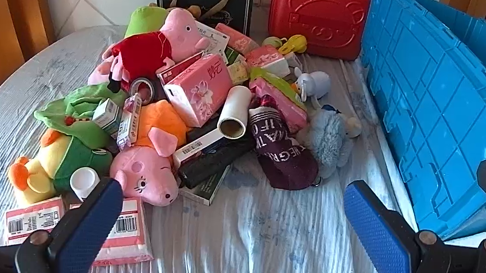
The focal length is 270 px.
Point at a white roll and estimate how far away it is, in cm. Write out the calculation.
Location: (235, 108)
Edges: (222, 109), (248, 114)
Apparent size = √((248 − 222)² + (114 − 109)²) = 26 px
True size ≈ 4.4 cm
Distance from the camera = focal length × true size / apparent size = 270 × 4.4 / 26 = 45.7 cm
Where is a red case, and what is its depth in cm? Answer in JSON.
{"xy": [327, 10], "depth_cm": 68.3}
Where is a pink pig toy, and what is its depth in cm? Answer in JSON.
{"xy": [141, 171], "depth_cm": 37.6}
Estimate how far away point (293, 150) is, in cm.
42.3
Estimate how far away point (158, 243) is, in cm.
35.1
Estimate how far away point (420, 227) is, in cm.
30.4
